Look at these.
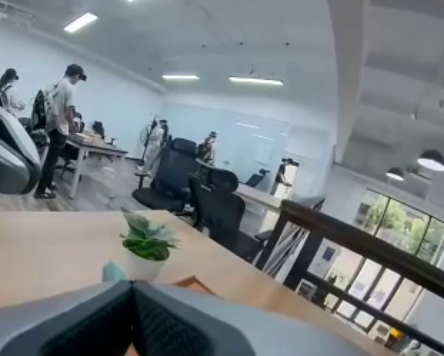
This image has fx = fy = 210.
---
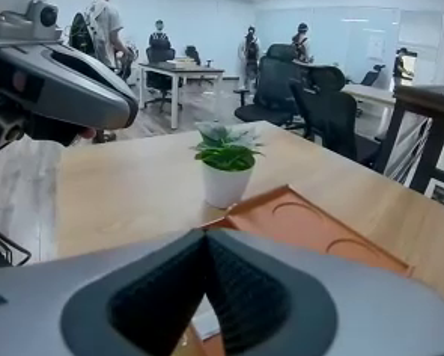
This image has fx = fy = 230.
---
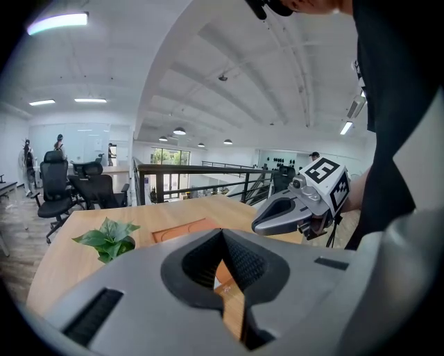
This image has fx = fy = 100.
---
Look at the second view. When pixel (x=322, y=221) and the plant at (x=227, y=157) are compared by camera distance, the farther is the plant at (x=227, y=157).
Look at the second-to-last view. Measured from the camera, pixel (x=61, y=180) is 0.46m away.
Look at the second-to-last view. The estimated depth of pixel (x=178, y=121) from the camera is 3.02m.
